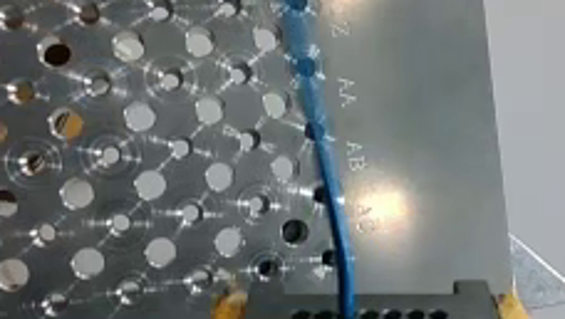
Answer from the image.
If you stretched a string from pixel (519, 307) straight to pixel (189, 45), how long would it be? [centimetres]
My estimate is 13.5 cm.
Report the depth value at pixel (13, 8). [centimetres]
Maybe 21.8 cm.
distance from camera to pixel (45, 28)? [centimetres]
The camera is 21.9 cm from pixel (45, 28).
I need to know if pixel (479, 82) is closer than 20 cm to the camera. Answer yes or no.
no
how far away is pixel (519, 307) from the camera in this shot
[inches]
Somewhere near 4.9 in.
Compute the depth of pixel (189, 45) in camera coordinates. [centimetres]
I'd estimate 22.5 cm.
